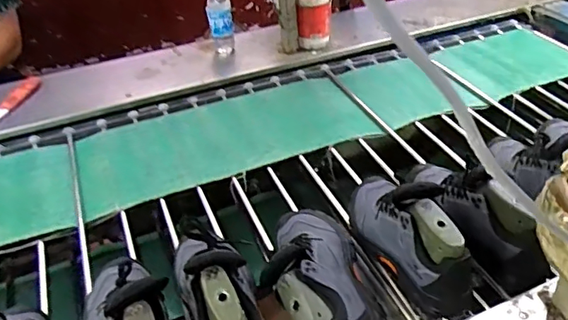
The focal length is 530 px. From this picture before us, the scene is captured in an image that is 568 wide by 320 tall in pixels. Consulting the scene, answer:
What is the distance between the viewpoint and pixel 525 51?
5.069 ft

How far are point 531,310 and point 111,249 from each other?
115.2 cm

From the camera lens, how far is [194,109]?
53.36 inches

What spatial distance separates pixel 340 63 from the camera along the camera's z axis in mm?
1477

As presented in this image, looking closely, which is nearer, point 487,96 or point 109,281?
point 109,281

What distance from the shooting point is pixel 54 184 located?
1.137 m

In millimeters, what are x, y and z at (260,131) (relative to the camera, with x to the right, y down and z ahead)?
(-54, -68, 1243)

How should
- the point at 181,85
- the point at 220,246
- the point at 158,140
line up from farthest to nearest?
the point at 181,85
the point at 158,140
the point at 220,246

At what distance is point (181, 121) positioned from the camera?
133.0 cm

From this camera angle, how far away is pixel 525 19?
1.700 m

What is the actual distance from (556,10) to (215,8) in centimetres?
112.8

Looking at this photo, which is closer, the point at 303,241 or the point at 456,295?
the point at 456,295

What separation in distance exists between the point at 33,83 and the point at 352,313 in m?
1.116

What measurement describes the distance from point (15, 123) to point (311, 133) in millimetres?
711

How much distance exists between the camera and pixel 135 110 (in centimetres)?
132.3

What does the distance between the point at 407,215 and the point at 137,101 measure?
2.708ft

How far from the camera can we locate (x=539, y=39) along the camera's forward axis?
5.247ft

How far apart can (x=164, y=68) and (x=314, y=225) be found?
76.1 cm

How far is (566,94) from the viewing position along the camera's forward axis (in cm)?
133.1

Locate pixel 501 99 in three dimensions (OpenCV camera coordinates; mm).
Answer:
(552, -152, 1297)

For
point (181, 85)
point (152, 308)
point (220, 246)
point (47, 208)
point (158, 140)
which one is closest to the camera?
point (152, 308)

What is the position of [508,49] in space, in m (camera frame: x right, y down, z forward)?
(0.684, -0.336, 1.558)
